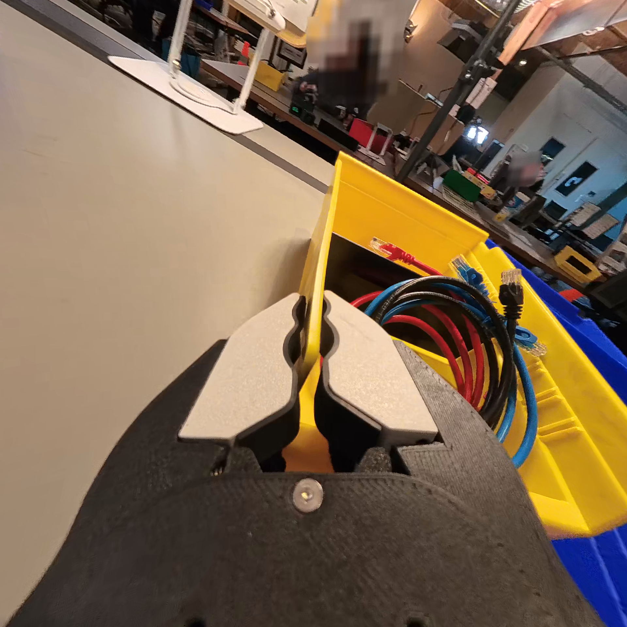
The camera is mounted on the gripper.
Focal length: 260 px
Pixel (x=622, y=260) nearer to the lens than pixel (x=1, y=515)? Answer: Nope
How far off is pixel (x=480, y=380) from whoever took this picture? Reply in plain English. Answer: 202mm.
Pixel (x=285, y=558) and pixel (x=480, y=380): distance? Reply in plain English. Answer: Close to 209mm.
what is distance between pixel (x=1, y=515) and pixel (x=496, y=395)
Reply in plain English. Answer: They're about 257mm apart.
